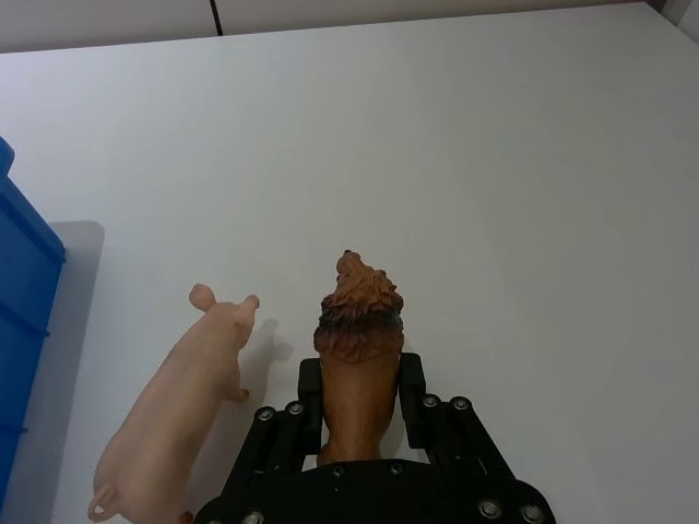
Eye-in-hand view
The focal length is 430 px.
lens-to-pixel (462,251) distance (inches) ... 9.9
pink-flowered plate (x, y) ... Not visible
front-most of pixel (36,298), pixel (270,425) ... pixel (270,425)
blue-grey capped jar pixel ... Not in frame
